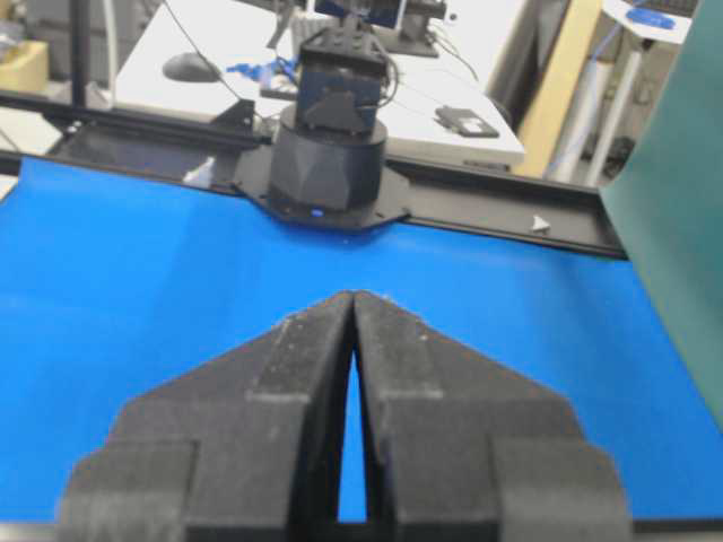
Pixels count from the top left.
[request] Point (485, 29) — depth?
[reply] 2.44 m
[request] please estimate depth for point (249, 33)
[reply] 1.42 m
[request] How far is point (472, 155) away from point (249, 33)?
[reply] 0.53 m
